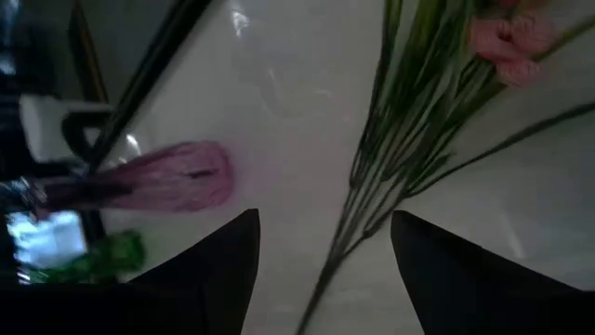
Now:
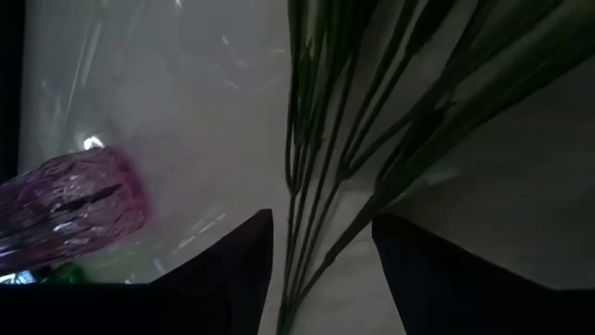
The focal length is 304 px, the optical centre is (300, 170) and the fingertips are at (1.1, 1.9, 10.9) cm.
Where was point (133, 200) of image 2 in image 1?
[225, 181]
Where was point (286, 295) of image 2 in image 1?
[330, 258]
